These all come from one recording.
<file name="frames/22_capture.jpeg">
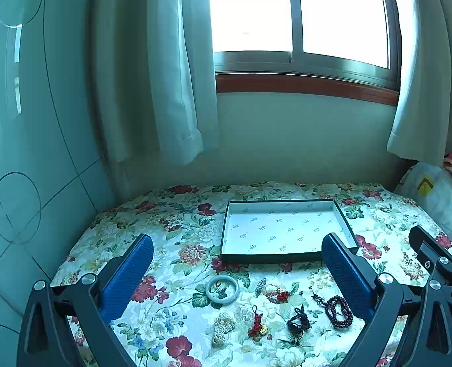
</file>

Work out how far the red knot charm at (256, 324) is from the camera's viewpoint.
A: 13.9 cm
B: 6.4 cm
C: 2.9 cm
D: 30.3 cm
D

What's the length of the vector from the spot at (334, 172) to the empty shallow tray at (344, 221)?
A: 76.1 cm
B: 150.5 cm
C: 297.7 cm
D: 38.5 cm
D

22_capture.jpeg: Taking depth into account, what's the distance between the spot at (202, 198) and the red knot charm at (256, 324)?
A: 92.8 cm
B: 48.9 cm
B

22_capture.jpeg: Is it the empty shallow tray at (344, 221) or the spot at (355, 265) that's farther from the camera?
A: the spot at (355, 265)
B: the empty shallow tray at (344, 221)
B

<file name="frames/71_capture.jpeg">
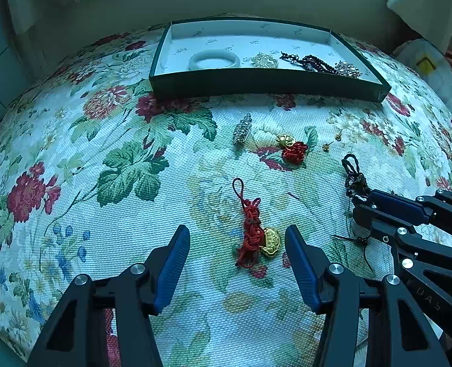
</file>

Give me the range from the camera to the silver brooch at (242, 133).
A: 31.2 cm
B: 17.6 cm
B

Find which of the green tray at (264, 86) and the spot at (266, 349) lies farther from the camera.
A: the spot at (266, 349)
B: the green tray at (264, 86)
B

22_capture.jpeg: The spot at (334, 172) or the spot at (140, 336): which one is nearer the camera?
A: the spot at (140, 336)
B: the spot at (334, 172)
A

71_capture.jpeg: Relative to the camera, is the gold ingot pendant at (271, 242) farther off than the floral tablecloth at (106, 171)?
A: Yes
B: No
B

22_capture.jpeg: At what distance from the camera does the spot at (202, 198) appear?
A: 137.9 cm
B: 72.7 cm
B

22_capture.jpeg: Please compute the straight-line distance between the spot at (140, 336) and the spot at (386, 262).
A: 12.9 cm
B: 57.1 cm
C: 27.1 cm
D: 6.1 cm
B

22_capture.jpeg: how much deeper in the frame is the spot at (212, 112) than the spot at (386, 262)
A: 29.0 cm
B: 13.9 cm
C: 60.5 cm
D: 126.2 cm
A

